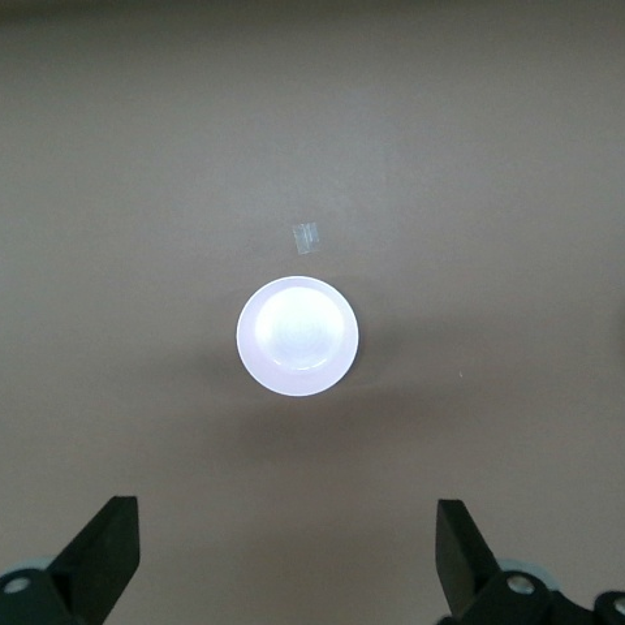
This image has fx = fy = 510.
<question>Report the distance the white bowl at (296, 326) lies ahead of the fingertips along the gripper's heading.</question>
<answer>About 377 mm along the axis.</answer>
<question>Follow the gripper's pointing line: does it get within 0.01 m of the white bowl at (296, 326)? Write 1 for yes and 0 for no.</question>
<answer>0</answer>
